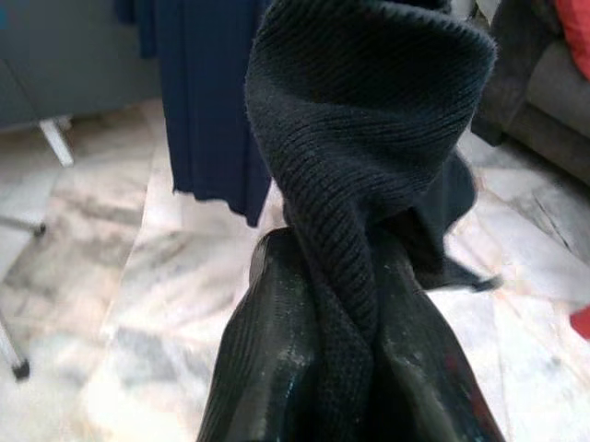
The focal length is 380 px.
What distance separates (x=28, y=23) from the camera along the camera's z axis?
86.1 centimetres

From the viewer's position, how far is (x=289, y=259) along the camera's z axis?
68 millimetres

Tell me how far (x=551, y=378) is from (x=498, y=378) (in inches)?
4.52

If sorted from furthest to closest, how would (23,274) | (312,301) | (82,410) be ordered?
1. (23,274)
2. (82,410)
3. (312,301)

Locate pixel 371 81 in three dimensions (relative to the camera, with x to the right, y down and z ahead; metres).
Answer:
(0.014, -0.026, 0.070)

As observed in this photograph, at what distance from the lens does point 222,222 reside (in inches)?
41.04

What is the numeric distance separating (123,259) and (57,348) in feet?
0.81

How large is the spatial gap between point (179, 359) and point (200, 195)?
0.36m

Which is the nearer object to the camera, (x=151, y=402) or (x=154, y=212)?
(x=151, y=402)

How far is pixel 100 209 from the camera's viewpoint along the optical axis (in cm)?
107.0

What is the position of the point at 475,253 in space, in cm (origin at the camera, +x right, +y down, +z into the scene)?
(46.8, 8.9, 99.5)

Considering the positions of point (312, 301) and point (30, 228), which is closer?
point (312, 301)

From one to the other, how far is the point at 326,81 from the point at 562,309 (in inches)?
41.81

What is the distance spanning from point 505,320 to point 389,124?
96.5 centimetres

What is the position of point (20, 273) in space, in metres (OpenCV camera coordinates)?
(-0.698, 0.131, 0.927)

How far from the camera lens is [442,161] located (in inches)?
2.99

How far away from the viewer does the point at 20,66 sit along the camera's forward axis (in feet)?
2.99

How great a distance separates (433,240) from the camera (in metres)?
0.10

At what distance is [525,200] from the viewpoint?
113.6cm

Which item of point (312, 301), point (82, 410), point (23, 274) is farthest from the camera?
point (23, 274)

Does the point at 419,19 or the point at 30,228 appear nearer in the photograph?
the point at 419,19

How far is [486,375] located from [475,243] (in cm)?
35.8

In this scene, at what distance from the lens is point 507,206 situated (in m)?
1.12
